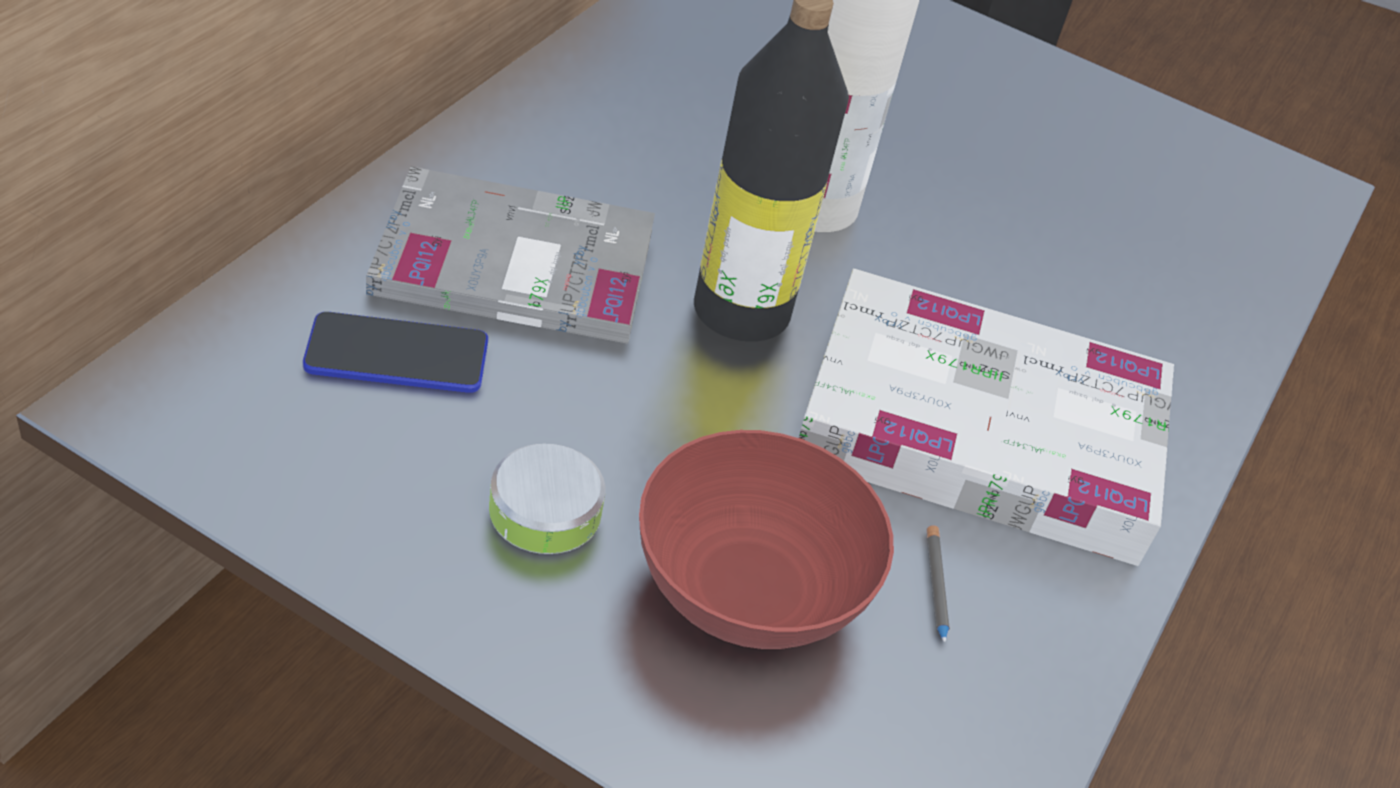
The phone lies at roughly 1.26 meters from the camera.
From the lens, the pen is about 1.18 meters away.
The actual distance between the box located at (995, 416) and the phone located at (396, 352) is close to 0.49 meters.
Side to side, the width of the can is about 0.08 meters.
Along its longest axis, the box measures 0.28 meters.
